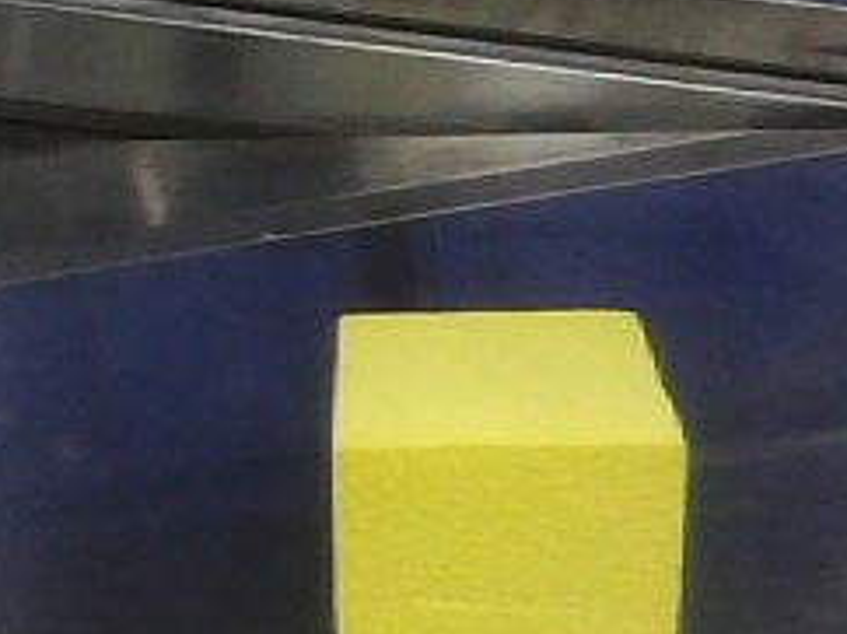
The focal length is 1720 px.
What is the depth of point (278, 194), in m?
0.69
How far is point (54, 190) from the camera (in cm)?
68.2
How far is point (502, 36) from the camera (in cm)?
70.5
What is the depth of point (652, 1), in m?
0.70
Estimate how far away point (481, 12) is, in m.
0.70
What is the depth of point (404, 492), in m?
0.29
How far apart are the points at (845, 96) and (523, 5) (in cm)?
13.7
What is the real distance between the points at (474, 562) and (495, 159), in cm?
41.0
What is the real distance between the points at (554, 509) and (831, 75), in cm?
47.0
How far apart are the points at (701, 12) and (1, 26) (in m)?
0.28
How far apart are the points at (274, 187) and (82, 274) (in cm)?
10.6
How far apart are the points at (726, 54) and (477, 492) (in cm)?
46.1
